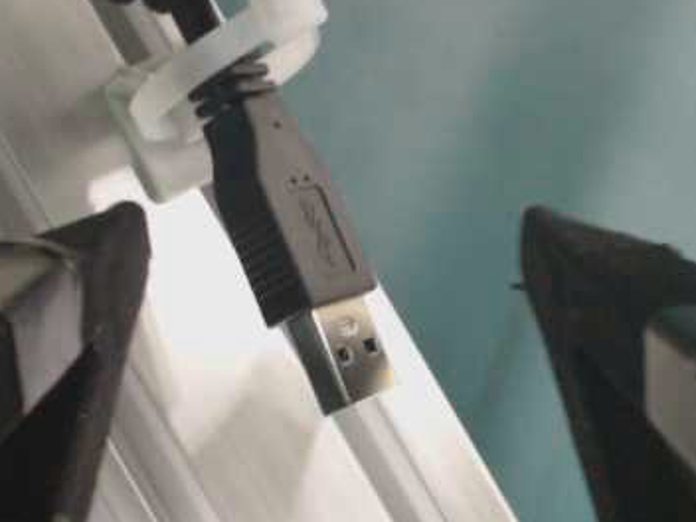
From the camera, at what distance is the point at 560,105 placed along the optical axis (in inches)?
9.63

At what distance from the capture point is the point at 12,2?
17.3 centimetres

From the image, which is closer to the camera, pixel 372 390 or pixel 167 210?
pixel 372 390

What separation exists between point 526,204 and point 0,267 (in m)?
0.132

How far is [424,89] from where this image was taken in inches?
9.13

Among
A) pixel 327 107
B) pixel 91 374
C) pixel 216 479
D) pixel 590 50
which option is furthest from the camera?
pixel 590 50

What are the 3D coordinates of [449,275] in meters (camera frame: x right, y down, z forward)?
(0.018, 0.003, 0.225)

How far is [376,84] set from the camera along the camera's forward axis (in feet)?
0.746

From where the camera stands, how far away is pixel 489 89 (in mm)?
238

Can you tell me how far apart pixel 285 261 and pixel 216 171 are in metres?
0.016

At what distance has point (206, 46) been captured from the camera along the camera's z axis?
0.147m

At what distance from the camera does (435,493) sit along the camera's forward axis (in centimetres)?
18.3

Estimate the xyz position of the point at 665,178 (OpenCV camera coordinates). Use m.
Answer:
(0.064, -0.016, 0.252)

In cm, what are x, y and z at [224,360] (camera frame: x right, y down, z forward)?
(-1.7, 1.4, 17.5)

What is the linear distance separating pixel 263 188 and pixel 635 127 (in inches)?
4.97

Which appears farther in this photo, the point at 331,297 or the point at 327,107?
the point at 327,107

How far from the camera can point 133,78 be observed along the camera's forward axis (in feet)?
0.542

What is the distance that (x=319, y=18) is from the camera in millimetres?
143

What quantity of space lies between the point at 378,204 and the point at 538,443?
51 mm

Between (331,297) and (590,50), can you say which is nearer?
(331,297)

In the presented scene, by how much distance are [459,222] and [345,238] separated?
0.260 feet

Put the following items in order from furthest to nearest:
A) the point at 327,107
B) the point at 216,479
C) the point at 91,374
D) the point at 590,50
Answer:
the point at 590,50 > the point at 327,107 > the point at 216,479 > the point at 91,374

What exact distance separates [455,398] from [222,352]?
59 mm
